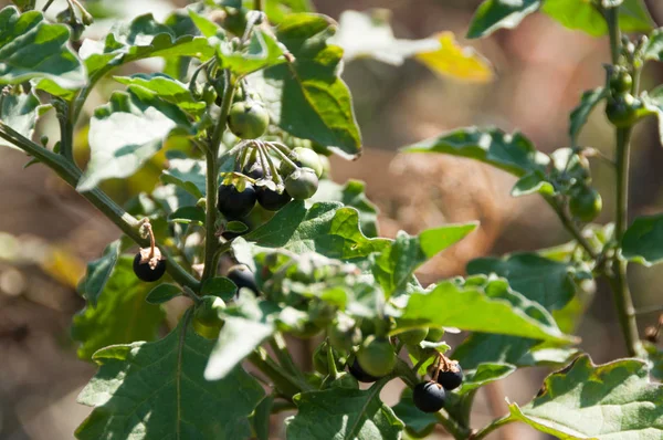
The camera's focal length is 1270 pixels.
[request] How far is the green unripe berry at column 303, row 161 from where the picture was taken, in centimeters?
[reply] Estimated at 27.5 cm.
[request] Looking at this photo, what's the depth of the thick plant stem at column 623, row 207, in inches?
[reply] I'd estimate 13.0 in.
